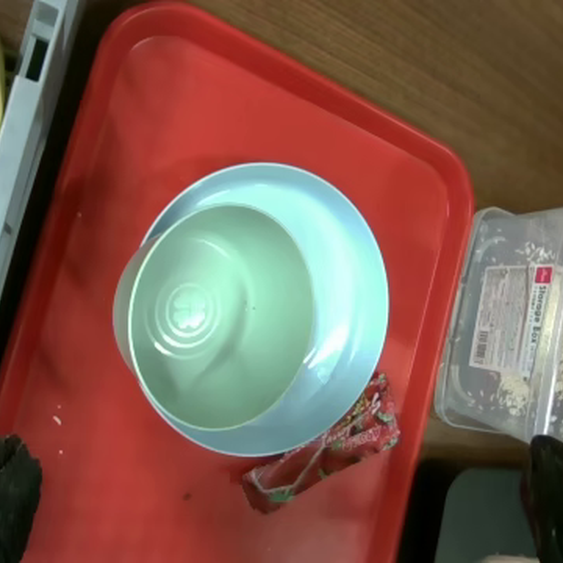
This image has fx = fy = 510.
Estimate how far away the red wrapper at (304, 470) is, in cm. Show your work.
Actual span ≈ 13.0 cm
Edge pixels: (255, 508), (393, 403)
Apparent span = √((393 − 255)² + (508 − 403)²) = 173 px
Distance = focal length × actual span ÷ apparent span = 510 × 13.0 ÷ 173 = 38.3 cm
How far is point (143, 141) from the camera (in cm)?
29.9
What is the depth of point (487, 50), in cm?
43.1
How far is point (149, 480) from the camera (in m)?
0.308
